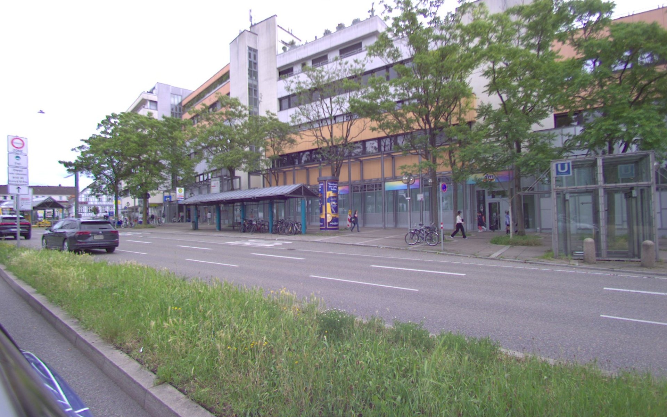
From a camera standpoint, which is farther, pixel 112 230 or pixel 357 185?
pixel 357 185

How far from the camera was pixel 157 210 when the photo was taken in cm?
6290

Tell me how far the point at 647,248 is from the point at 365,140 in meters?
25.3

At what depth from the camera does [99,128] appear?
37276 mm

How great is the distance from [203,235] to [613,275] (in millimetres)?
26097

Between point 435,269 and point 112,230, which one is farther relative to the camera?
point 112,230

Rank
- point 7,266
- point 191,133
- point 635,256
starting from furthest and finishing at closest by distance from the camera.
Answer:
point 191,133 → point 635,256 → point 7,266

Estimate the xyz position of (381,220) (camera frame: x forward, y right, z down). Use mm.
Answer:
(32607, 4985, 1161)

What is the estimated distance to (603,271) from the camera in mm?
10270

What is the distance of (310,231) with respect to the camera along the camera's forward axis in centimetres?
2977

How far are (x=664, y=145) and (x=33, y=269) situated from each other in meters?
19.4

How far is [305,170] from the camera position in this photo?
37790 mm

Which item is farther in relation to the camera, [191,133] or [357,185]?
[191,133]

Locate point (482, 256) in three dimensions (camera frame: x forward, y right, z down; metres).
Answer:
(13.67, 6.09, 1.87)

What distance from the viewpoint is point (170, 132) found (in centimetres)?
3887

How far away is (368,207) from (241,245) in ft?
51.3

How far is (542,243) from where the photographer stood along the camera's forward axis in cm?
1711

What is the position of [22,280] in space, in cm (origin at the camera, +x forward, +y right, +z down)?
(706, -624, 145)

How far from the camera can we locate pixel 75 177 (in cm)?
4594

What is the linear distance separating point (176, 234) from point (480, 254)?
25.4m

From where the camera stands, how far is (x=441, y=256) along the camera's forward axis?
14.4 metres

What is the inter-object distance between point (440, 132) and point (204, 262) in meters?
14.3

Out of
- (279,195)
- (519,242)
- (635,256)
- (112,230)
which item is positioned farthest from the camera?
(279,195)
